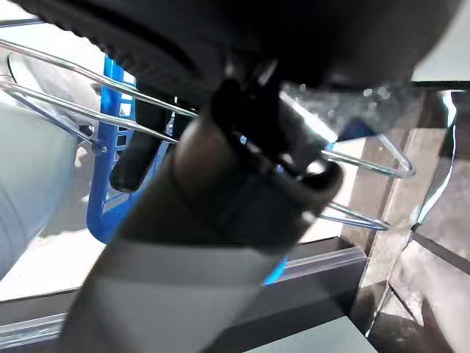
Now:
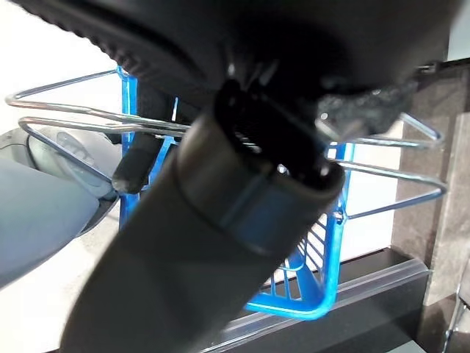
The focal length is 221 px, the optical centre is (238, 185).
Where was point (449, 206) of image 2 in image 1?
[392, 205]
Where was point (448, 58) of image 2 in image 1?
[413, 77]
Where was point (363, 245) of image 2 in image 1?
[318, 231]
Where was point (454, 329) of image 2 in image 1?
[381, 310]
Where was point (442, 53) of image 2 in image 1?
[409, 71]
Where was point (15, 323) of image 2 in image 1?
out of view
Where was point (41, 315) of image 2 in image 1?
out of view
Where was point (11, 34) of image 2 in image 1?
out of view
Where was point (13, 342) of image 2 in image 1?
out of view
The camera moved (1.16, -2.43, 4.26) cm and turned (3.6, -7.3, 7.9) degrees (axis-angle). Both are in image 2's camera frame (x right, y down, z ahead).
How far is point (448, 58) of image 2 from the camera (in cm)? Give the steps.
Match in image 1: (413, 77)
Lens distortion: small
Without the rotation = (413, 77) rotated by (-3.6, 7.3, -7.9) degrees = (439, 56)
Shift in x = 439 - 448 = -9 px, too small to triangulate
Depth ~ 47.5 cm
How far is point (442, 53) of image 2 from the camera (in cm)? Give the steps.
Match in image 1: (409, 71)
Lens distortion: small
Without the rotation = (409, 71) rotated by (-3.6, 7.3, -7.9) degrees = (433, 51)
Shift in x = 433 - 442 = -9 px, too small to triangulate
Depth ~ 46.8 cm
